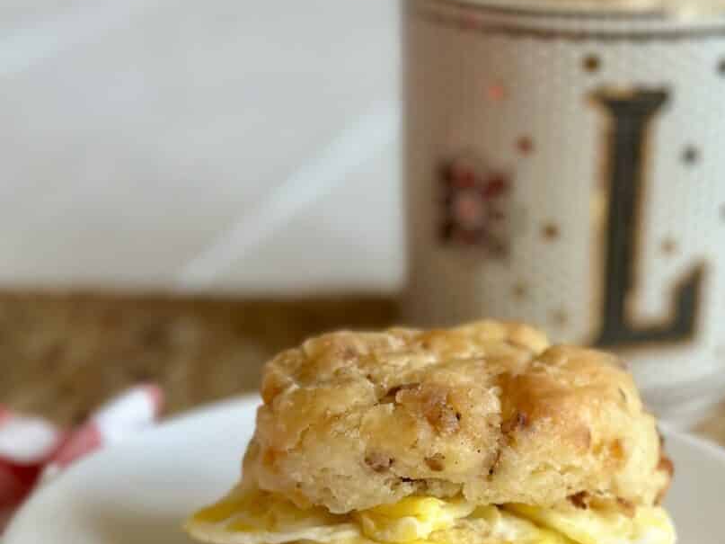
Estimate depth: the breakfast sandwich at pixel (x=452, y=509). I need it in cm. 38.1
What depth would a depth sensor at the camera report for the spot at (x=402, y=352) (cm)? 40.4
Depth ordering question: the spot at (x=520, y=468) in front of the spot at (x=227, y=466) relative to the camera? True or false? true
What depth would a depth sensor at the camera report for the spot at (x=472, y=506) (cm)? 38.3
